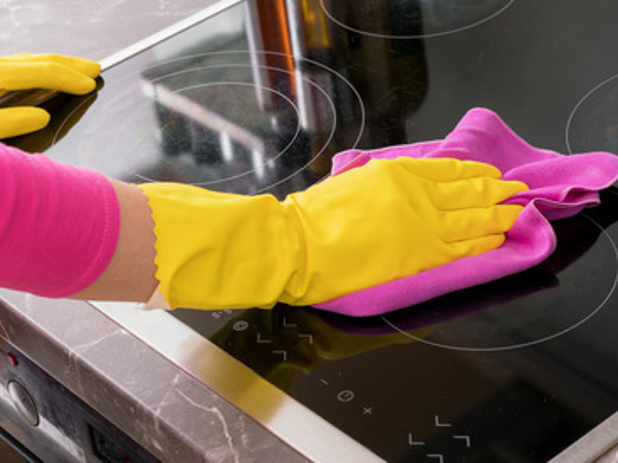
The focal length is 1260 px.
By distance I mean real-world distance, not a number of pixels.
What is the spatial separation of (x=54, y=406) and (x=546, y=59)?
0.56 m

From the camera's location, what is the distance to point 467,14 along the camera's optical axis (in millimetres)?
1301

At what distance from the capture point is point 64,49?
132cm

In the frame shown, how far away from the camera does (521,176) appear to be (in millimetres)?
1035

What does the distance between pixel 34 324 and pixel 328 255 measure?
24 centimetres

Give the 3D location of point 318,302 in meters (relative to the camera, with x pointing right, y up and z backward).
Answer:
(0.01, -0.05, -0.96)

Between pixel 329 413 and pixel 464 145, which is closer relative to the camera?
pixel 329 413

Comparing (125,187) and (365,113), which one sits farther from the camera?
(365,113)

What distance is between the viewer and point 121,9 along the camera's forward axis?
1.37 m

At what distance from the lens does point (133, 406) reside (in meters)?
0.92

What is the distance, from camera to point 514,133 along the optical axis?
1105 millimetres

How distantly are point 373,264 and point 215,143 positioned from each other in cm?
28

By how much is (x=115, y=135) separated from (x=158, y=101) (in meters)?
0.06

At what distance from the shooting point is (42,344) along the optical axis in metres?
1.01

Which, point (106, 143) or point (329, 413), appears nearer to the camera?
point (329, 413)

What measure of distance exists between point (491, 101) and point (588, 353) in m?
0.34

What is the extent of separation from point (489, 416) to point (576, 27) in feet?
1.74

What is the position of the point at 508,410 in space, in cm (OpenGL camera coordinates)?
(14, -12, -86)

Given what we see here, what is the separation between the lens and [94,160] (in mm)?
1166

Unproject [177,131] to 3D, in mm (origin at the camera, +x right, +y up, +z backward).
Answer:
(-123, 93, -1192)

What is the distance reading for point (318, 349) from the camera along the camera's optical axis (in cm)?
94
